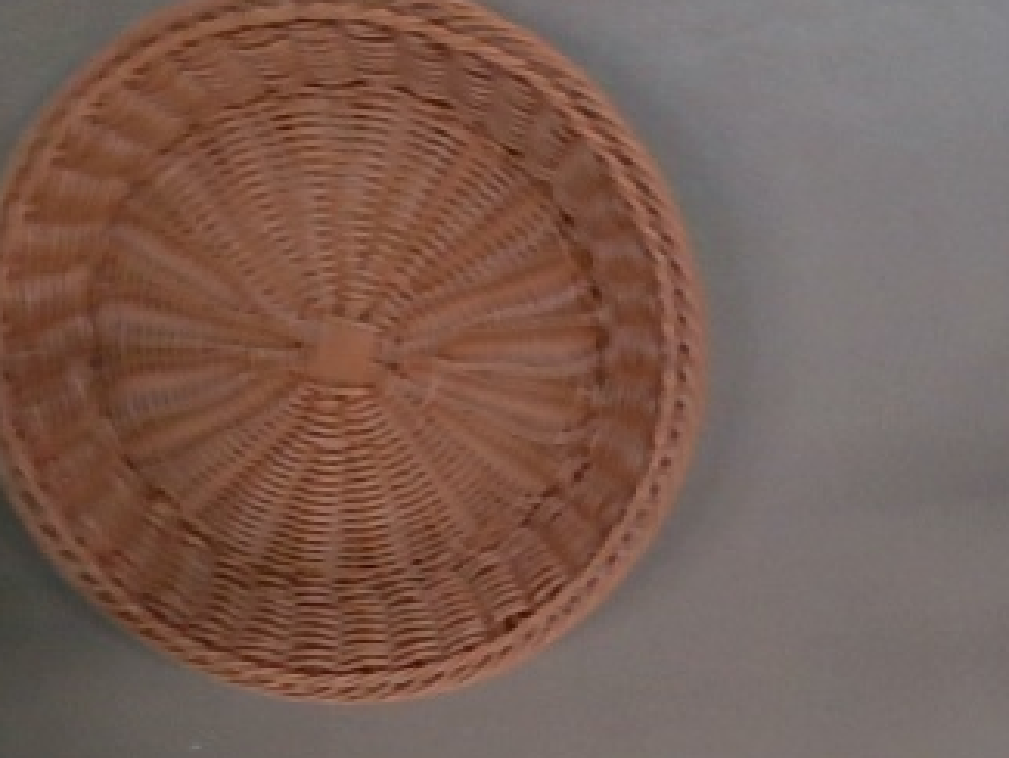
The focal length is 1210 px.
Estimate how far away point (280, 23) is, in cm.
45.0
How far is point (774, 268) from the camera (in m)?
0.534
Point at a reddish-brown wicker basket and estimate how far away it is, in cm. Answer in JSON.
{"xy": [339, 302], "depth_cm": 51.8}
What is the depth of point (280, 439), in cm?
53.6
